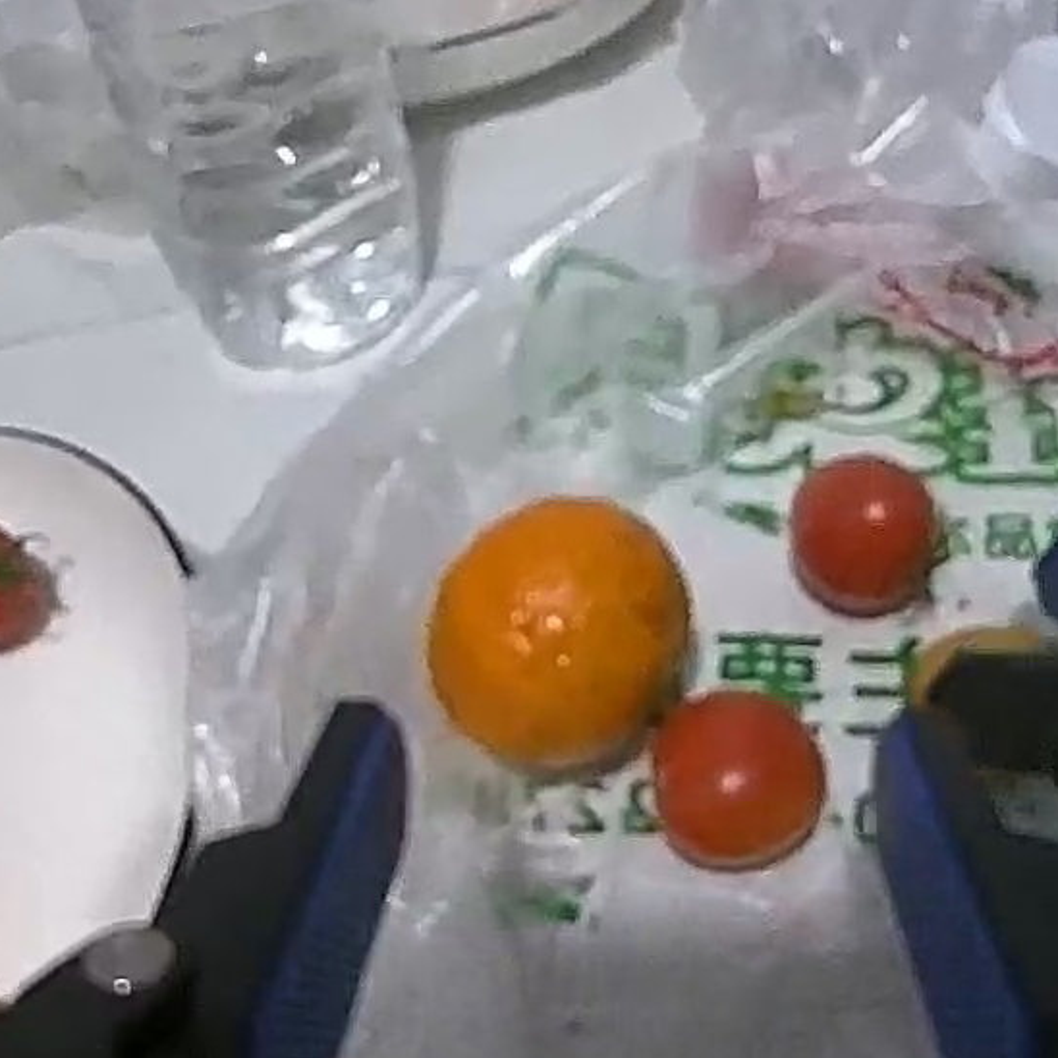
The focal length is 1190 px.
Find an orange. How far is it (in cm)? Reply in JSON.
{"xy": [556, 638], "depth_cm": 17.6}
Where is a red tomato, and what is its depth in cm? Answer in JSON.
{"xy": [738, 767], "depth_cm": 17.4}
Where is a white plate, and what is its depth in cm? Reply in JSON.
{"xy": [20, 784], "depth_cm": 19.6}
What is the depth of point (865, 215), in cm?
23.7
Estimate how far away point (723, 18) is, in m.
0.26
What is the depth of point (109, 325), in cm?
31.3
